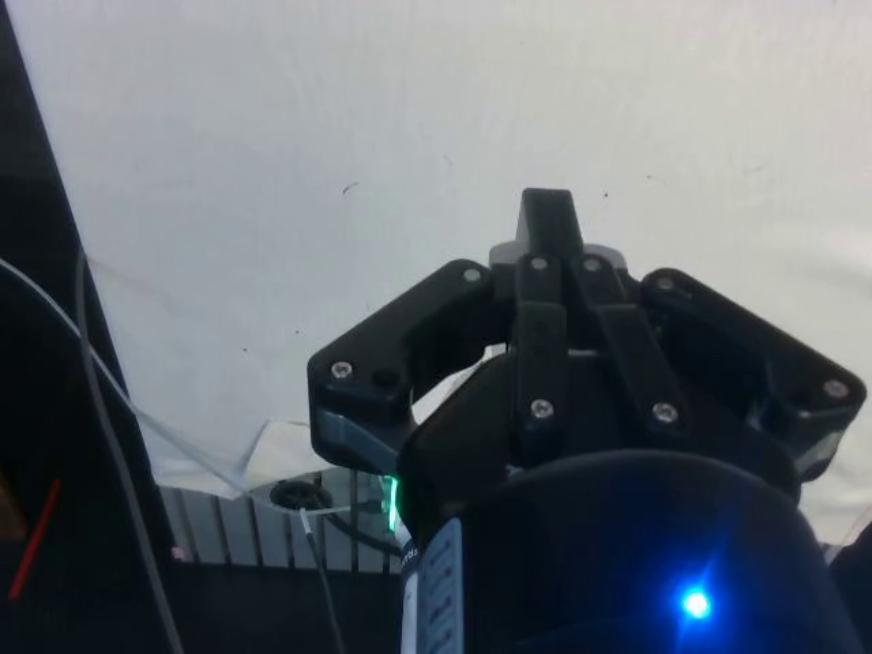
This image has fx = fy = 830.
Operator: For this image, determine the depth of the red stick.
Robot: 1076 millimetres
